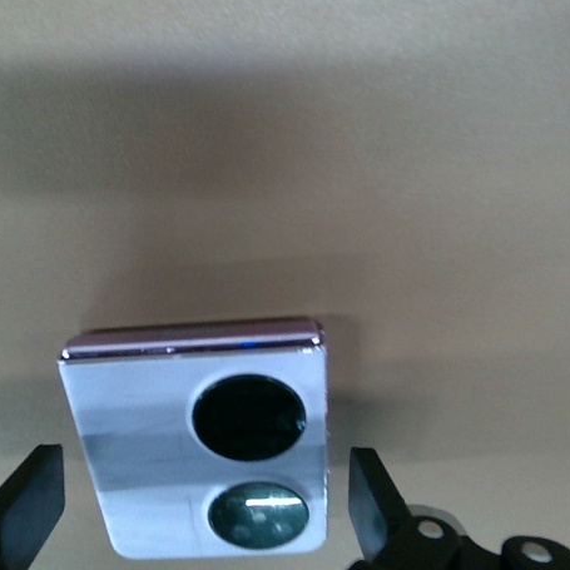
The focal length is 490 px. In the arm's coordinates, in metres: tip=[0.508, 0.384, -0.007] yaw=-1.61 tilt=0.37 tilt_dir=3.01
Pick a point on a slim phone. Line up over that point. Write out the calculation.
Slim phone: at (199, 419)
Going straight down, the gripper lands at: (207, 458)
Error right in the picture ≈ 0.001 m
Error up in the picture ≈ 0.033 m
Picture right, in the arm's axes = (cos(yaw), sin(yaw)) = (cos(-1.61), sin(-1.61)) = (-0.039, -0.999)
Picture up, in the arm's axes = (-sin(yaw), cos(yaw)) = (0.999, -0.039)
Move = error right × picture right + error up × picture up = 0.001 × (-0.039, -0.999) + 0.033 × (0.999, -0.039) = (0.033, -0.002) m
Target = tip + move = (0.508, 0.384) + (0.033, -0.002) = (0.541, 0.382) m
Length of the move = √(0.033² + (-0.002)²) = 0.033 m
Lined up to begin with (within 0.02 m)? 0.033 ≥ 0.02, so no
